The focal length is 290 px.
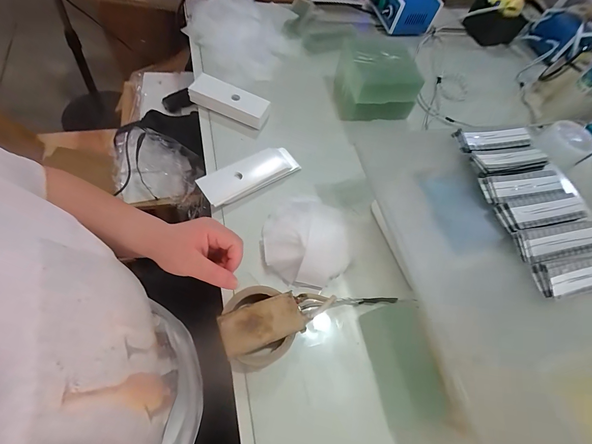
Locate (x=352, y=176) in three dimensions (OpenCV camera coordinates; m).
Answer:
(0.102, -0.081, 0.521)

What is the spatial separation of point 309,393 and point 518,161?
45.0 centimetres

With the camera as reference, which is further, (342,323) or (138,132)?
(138,132)

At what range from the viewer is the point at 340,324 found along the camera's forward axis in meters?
0.401

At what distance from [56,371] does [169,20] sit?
151.3cm

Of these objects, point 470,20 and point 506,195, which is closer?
point 506,195

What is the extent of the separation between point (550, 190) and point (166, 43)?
4.920ft

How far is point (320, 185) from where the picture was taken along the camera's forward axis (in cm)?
53.4

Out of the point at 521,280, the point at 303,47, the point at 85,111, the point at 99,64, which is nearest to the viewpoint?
the point at 521,280

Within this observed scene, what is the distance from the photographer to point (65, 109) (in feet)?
4.929

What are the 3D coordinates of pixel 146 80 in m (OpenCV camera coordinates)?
(-0.451, -0.424, 0.875)

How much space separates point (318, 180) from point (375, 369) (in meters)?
0.325

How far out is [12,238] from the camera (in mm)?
221

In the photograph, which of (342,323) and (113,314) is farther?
(342,323)

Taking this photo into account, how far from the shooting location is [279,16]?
2.240ft

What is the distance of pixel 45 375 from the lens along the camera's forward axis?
0.198m

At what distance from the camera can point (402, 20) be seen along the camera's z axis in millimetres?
728

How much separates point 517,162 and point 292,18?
0.615 m

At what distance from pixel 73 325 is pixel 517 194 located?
533 millimetres

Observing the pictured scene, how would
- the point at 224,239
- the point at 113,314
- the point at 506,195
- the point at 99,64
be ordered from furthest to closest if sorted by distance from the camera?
the point at 99,64 → the point at 506,195 → the point at 224,239 → the point at 113,314

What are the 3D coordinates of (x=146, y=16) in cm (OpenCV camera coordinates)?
(-67.2, -92.0, 131.0)

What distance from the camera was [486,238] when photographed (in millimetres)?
385

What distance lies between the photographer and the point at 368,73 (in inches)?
20.85
